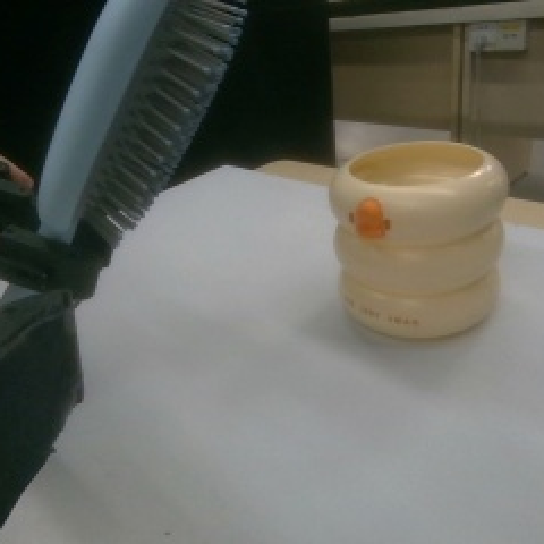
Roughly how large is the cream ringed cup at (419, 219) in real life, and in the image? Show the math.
Real size ≈ 13.2 cm
Edges: (419, 141), (419, 338)
Size in the image = 338 − 141 = 197 px
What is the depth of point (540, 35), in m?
1.465
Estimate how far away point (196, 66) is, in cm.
17.3
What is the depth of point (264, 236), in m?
0.474
